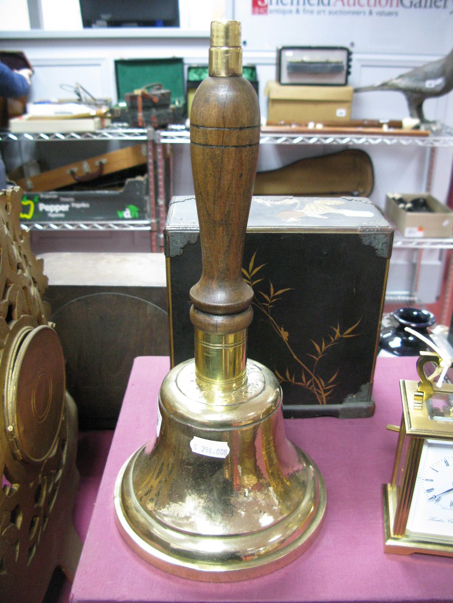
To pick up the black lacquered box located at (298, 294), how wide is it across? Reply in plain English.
To fit around the black lacquered box located at (298, 294), the fingers should spread 218 millimeters.

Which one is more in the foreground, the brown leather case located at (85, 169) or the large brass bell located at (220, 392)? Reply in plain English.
When the brown leather case located at (85, 169) and the large brass bell located at (220, 392) are compared by distance to the camera, the closer is the large brass bell.

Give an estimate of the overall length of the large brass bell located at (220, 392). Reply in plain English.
Measured along its longest side, the large brass bell located at (220, 392) is about 355 millimeters.

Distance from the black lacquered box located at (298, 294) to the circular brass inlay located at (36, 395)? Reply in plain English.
In the real scene, the circular brass inlay located at (36, 395) and the black lacquered box located at (298, 294) are separated by 210 millimeters, point to point.

